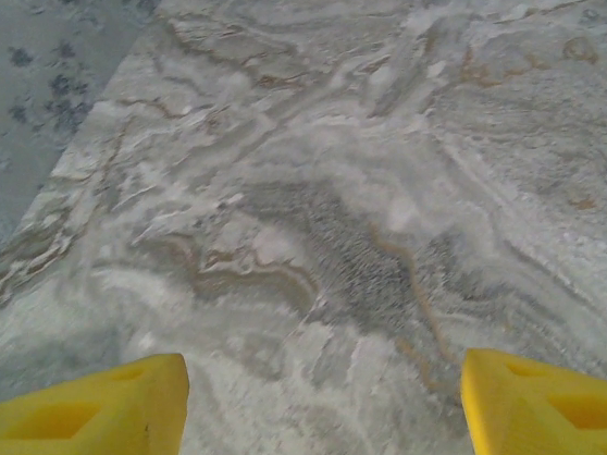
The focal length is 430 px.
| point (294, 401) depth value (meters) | 0.151 |
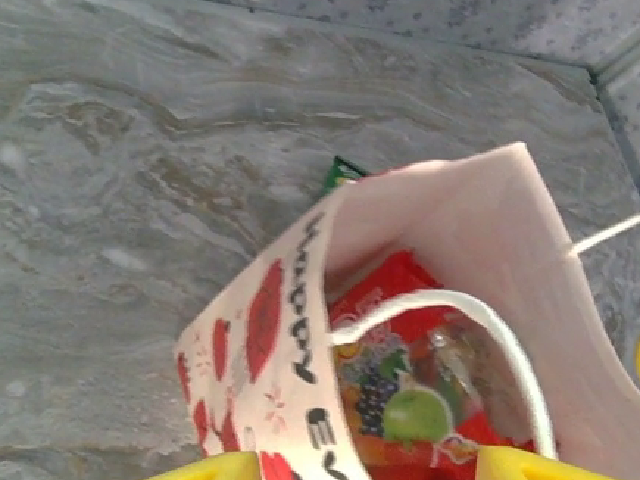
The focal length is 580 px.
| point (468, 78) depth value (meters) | 0.708 |
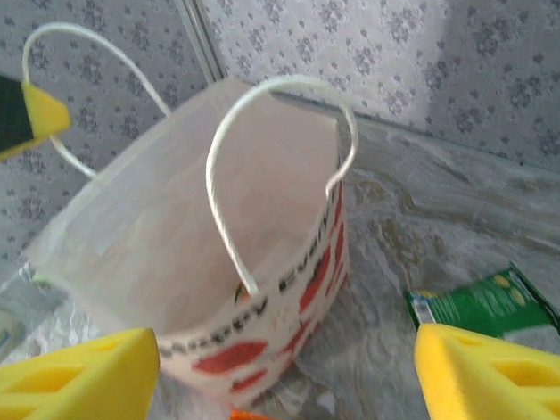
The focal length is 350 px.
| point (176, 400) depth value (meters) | 0.403 |
